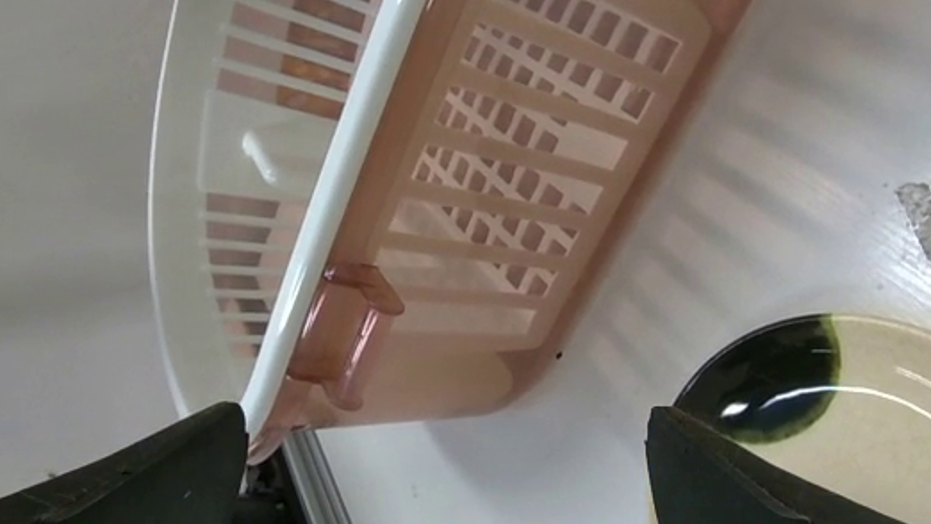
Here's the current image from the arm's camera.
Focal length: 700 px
From the wrist camera's view, toward which side should the cream plate @ (883, 425) be moved to get in line with the gripper? -> Left
Image-space vertical direction of the cream plate @ (883, 425) relative to the rack @ (473, 175): up or down? -> Down
What horizontal direction, left or right, takes the rack @ (473, 175) to the cream plate @ (883, 425) in this picture? -> Right
